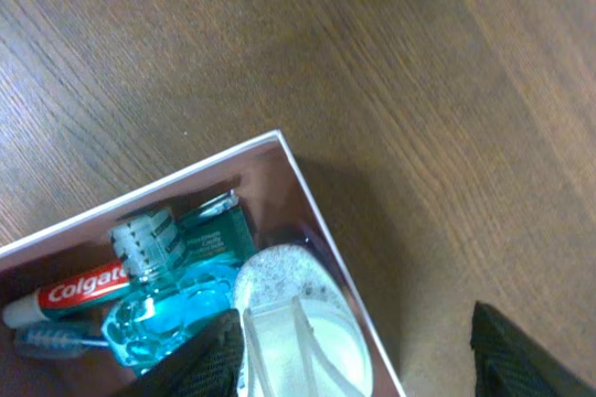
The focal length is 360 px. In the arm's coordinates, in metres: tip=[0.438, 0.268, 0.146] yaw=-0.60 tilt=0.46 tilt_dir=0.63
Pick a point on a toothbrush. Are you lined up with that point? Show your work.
Toothbrush: at (49, 340)
Where the gripper would land: (308, 249)
Offset right in the picture ≈ -0.149 m
Offset up in the picture ≈ -0.048 m
Picture right, in the arm's axes = (cos(yaw), sin(yaw)) = (cos(-0.60), sin(-0.60)) = (0.825, -0.565)
Picture up, in the arm's axes = (-sin(yaw), cos(yaw)) = (0.565, 0.825)
Move = offset right × picture right + offset up × picture up = -0.149 × (0.825, -0.565) + (-0.048) × (0.565, 0.825) = (-0.150, 0.045) m
Target = tip + move = (0.438, 0.268) + (-0.150, 0.045) = (0.288, 0.313) m
Length of the move = √((-0.150)² + 0.045²) = 0.157 m
Lined up (within 0.02 m)? 0.157 ≥ 0.02, so no
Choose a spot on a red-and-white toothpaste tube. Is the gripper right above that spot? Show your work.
Red-and-white toothpaste tube: at (99, 286)
Where the gripper would land: (308, 249)
Offset right in the picture ≈ -0.122 m
Offset up in the picture ≈ -0.017 m
Picture right, in the arm's axes = (cos(yaw), sin(yaw)) = (cos(-0.60), sin(-0.60)) = (0.825, -0.565)
Picture up, in the arm's axes = (-sin(yaw), cos(yaw)) = (0.565, 0.825)
Move = offset right × picture right + offset up × picture up = -0.122 × (0.825, -0.565) + (-0.017) × (0.565, 0.825) = (-0.110, 0.055) m
Target = tip + move = (0.438, 0.268) + (-0.110, 0.055) = (0.328, 0.323) m
Length of the move = √((-0.110)² + 0.055²) = 0.123 m
Lined up (within 0.02 m)? 0.123 ≥ 0.02, so no
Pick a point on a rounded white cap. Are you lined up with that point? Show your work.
Rounded white cap: at (23, 314)
Where the gripper would land: (308, 249)
Offset right in the picture ≈ -0.163 m
Offset up in the picture ≈ -0.033 m
Picture right, in the arm's axes = (cos(yaw), sin(yaw)) = (cos(-0.60), sin(-0.60)) = (0.825, -0.565)
Picture up, in the arm's axes = (-sin(yaw), cos(yaw)) = (0.565, 0.825)
Move = offset right × picture right + offset up × picture up = -0.163 × (0.825, -0.565) + (-0.033) × (0.565, 0.825) = (-0.153, 0.065) m
Target = tip + move = (0.438, 0.268) + (-0.153, 0.065) = (0.285, 0.333) m
Length of the move = √((-0.153)² + 0.065²) = 0.166 m
Lined up (within 0.02 m)? 0.166 ≥ 0.02, so no
